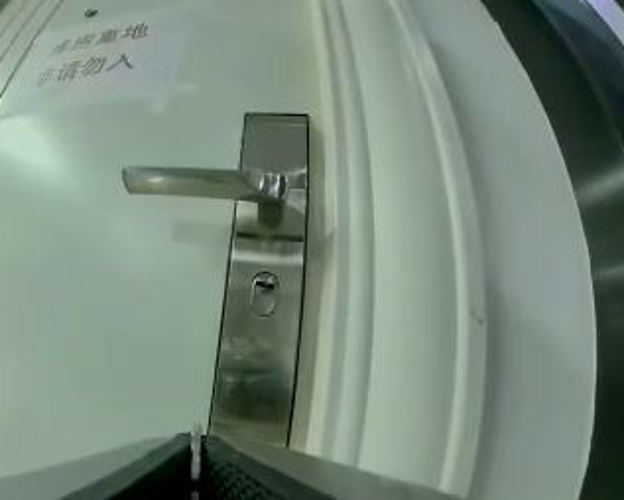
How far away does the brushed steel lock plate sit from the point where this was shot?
About 23.7 centimetres from the camera.
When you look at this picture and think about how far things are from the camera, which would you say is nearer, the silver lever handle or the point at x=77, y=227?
Looks like the silver lever handle.
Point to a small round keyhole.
x=262, y=292
